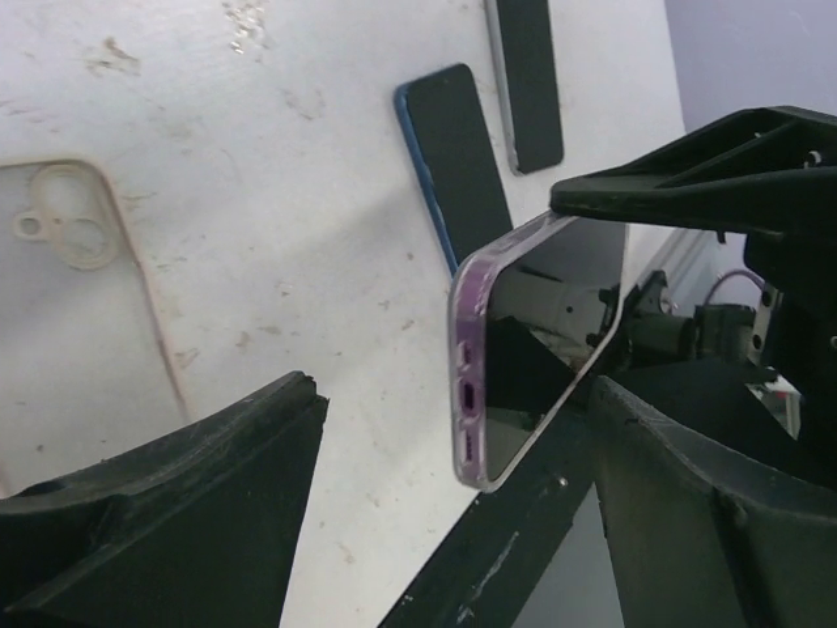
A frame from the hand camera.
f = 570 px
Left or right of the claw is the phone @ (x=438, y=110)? Left
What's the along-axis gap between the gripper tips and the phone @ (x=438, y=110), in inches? 10.0 in
